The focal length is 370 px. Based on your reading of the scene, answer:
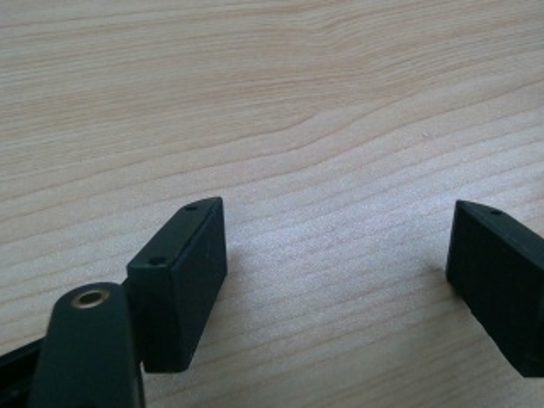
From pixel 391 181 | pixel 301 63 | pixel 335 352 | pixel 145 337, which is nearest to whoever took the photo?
pixel 145 337

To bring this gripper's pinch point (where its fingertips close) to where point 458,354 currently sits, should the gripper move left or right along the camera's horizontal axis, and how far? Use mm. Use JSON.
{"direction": "right", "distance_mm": 31}

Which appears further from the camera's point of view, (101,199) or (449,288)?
(101,199)

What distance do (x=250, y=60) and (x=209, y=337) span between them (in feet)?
0.360

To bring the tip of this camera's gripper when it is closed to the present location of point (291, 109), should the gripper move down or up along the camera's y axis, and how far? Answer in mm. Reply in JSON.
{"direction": "up", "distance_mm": 44}

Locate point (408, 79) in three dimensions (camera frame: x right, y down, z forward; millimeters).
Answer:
(56, -51, 145)

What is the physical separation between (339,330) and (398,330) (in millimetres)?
17

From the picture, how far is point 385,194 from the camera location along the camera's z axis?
0.121 m

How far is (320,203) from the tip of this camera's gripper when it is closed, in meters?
0.012

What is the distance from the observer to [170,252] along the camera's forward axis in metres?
0.071

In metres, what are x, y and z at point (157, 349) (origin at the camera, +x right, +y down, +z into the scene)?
(-0.021, 0.027, 0.070)

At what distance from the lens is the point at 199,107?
14.3 centimetres

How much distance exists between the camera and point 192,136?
0.137 meters

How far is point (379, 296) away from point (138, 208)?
0.266 feet

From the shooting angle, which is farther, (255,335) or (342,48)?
(342,48)

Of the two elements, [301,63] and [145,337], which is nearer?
[145,337]

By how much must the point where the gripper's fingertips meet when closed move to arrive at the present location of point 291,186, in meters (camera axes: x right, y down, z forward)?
(-0.012, -0.014, 0.012)

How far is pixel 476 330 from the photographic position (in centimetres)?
9.8

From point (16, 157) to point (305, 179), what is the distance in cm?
10.2

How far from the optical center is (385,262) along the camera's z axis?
11.0 centimetres

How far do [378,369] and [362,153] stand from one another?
0.071 m

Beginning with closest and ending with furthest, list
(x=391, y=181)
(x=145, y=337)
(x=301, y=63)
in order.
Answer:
(x=145, y=337)
(x=391, y=181)
(x=301, y=63)

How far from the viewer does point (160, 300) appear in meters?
0.068

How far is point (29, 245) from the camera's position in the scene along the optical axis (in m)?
0.120

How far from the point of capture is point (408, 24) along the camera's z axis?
0.161 metres

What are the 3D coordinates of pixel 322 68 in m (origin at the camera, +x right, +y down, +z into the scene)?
(0.021, -0.055, 0.150)

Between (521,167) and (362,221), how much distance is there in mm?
62
